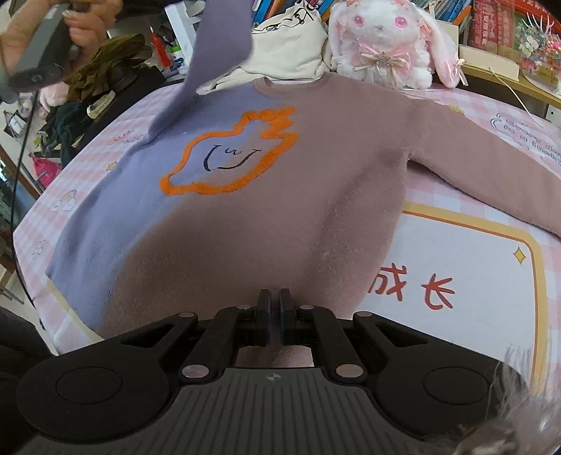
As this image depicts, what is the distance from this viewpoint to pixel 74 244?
0.26 meters

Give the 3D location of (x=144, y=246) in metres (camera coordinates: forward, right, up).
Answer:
(0.206, -0.109, -0.011)

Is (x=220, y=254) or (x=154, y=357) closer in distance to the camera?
(x=154, y=357)

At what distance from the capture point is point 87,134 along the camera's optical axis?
1.811 feet

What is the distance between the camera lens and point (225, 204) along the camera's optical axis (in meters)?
0.22

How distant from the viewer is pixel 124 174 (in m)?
0.33

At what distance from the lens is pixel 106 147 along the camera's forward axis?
0.46 metres

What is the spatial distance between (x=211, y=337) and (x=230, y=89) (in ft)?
1.50

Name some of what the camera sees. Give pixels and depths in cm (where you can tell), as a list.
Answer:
- crumpled cream canvas tote bag (290, 46): 40.0 cm
- pink checked bedspread (491, 116)
- lavender sleeve (214, 46)
- fuzzy two-tone knit sweater (266, 209): 21.1 cm
- fluffy white-and-pink plush bunny (382, 38): 27.1 cm
- mauve sleeve (491, 178): 18.4 cm

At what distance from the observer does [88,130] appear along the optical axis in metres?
0.56

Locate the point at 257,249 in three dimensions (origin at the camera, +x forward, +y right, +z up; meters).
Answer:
(0.191, -0.010, -0.011)

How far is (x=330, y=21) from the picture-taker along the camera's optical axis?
318mm

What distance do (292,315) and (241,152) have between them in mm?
226

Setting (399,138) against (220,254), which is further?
(399,138)

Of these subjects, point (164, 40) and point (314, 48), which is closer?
point (314, 48)

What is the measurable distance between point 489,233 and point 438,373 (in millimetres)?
180

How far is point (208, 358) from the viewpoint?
61 millimetres

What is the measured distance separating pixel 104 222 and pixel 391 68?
1.481 feet
